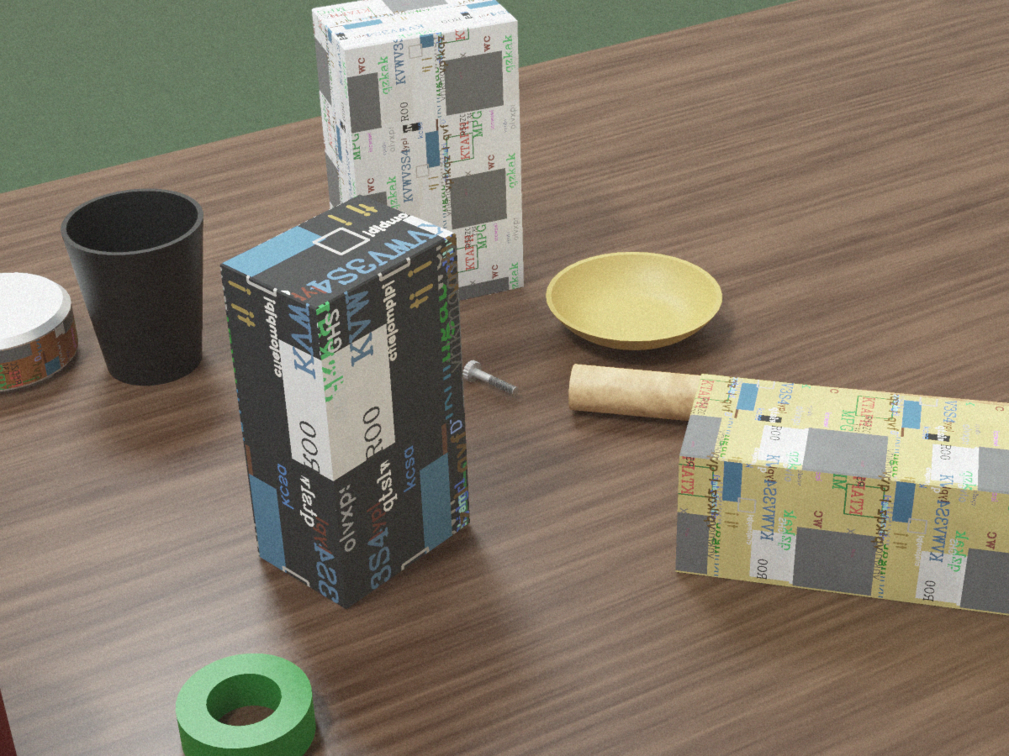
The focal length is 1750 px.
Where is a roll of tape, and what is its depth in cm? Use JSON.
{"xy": [242, 690], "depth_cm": 76.2}
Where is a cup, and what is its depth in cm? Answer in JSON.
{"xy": [141, 285], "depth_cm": 94.1}
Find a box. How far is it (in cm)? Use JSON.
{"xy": [429, 123], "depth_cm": 98.5}
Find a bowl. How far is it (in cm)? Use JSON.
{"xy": [634, 299], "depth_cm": 104.4}
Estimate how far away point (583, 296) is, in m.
1.041
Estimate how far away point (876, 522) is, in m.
0.792
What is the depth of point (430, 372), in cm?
80.4
